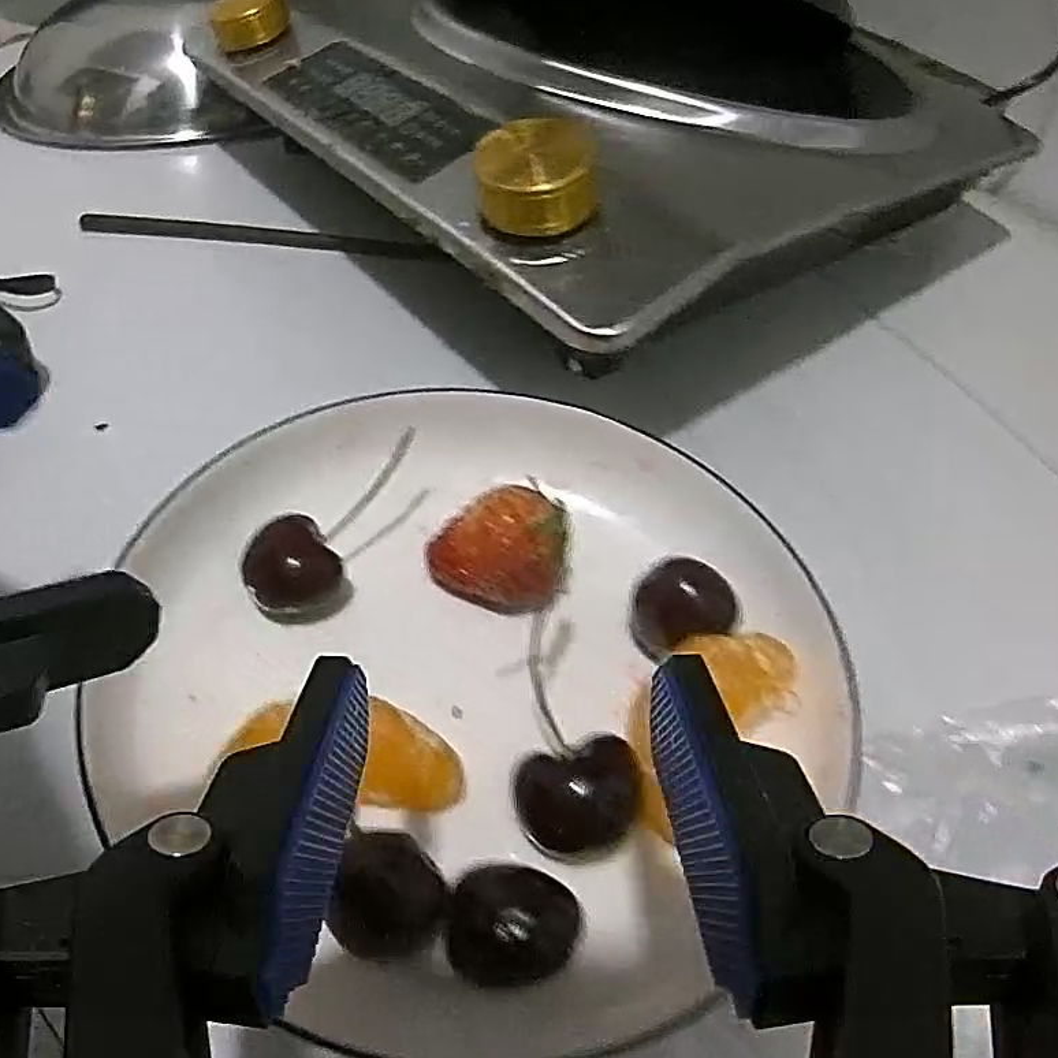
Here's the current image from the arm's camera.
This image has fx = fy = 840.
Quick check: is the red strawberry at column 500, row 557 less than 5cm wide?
yes
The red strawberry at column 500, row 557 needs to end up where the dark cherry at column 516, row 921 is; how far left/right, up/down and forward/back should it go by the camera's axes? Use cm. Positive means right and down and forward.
+0.3, +6.5, -6.6
